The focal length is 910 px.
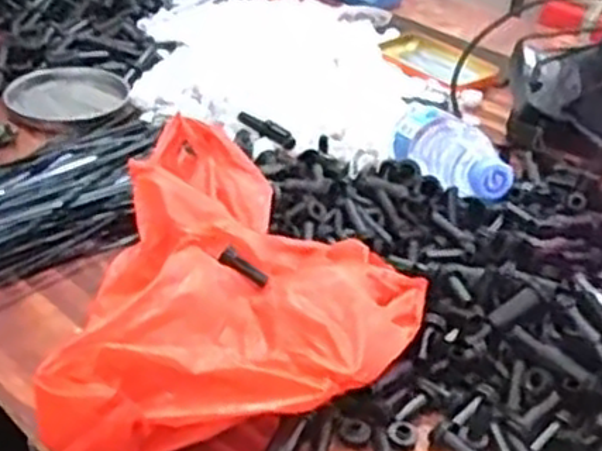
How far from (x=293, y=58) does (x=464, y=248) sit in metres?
0.39

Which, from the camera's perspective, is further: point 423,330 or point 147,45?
point 147,45

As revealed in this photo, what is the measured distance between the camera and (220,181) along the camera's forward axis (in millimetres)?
694

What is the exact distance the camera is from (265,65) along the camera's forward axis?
1.01 metres

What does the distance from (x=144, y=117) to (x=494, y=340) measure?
1.492 feet

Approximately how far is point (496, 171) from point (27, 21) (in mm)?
669

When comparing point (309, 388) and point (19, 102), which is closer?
point (309, 388)

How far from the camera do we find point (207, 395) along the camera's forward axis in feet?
1.78

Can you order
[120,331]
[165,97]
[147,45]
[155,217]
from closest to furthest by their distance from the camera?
[120,331] < [155,217] < [165,97] < [147,45]

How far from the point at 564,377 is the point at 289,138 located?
0.37m

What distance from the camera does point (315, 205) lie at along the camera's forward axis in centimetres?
73.7

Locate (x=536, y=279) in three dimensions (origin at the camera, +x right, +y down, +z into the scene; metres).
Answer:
(0.160, 0.038, 0.650)

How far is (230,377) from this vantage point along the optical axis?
1.777ft

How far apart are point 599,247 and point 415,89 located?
369 mm

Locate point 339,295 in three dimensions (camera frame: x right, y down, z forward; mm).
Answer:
(24, 46, 604)

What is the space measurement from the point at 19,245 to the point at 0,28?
504 mm

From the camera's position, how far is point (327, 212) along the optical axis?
28.90 inches

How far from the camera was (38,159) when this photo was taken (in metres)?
0.84

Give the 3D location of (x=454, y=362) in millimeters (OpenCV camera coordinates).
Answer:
(102, 93, 624)

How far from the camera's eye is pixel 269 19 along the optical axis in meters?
1.13

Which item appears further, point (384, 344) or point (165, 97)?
point (165, 97)

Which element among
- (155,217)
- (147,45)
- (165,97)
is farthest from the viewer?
(147,45)

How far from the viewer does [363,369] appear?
0.57 metres
